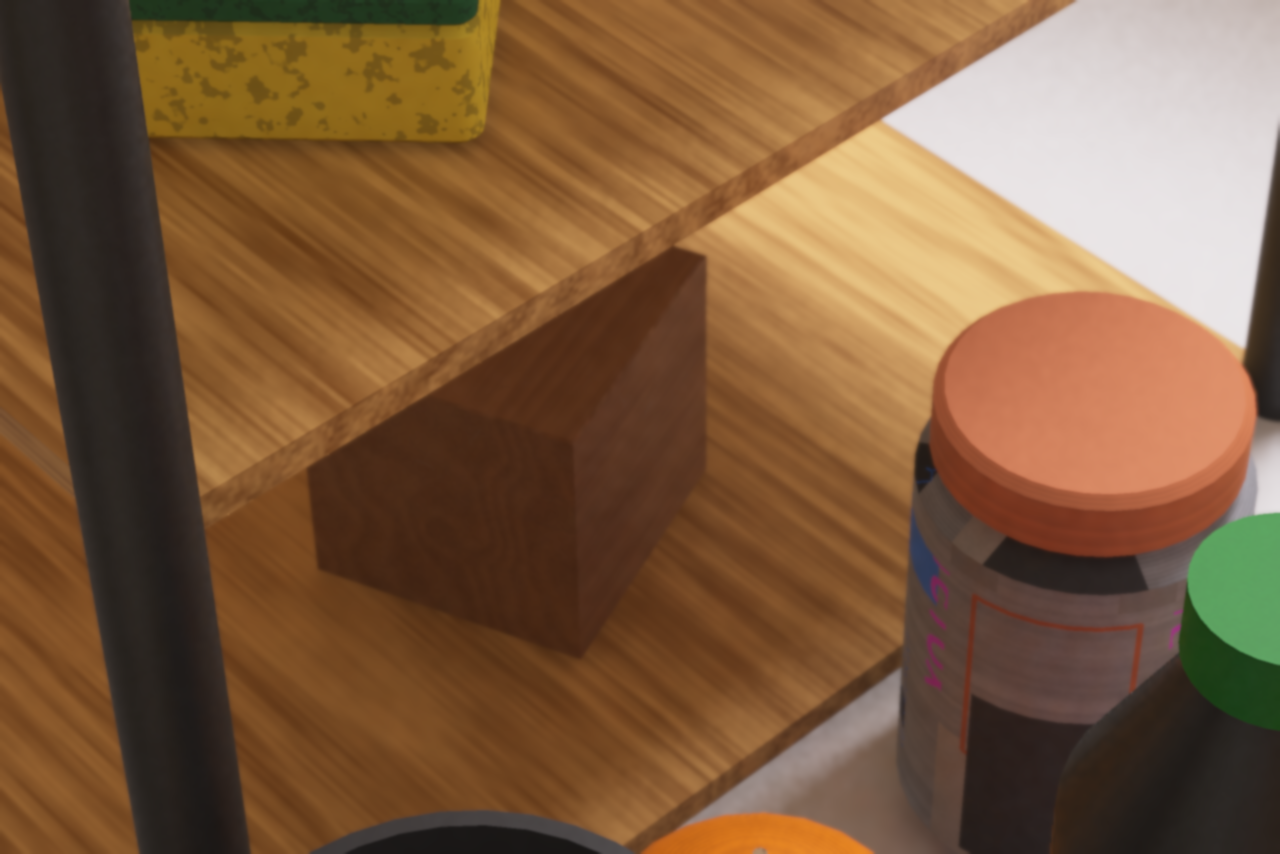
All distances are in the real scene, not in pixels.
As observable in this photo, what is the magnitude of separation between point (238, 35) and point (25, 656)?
18.2 centimetres

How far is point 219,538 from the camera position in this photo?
0.694 metres

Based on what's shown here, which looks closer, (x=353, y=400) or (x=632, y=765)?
(x=353, y=400)

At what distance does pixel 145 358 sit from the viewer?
45.4 centimetres

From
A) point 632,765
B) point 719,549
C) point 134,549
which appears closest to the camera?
point 134,549

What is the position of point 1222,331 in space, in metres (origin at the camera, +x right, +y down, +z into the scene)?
(0.131, -0.021, 0.747)

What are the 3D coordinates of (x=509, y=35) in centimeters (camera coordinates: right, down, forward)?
(-2.2, -6.7, 57.4)

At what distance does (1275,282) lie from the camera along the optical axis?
27.59 inches

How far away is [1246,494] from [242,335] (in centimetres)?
18.4

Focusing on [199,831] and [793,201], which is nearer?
[199,831]

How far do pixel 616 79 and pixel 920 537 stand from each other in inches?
3.94

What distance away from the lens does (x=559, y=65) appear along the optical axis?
22.33 inches

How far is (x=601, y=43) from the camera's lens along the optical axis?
0.572 meters

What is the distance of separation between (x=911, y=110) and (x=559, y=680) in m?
0.208

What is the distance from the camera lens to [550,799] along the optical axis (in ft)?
2.103

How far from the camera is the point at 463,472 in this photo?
64.5 cm

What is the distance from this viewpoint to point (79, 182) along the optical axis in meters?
0.431
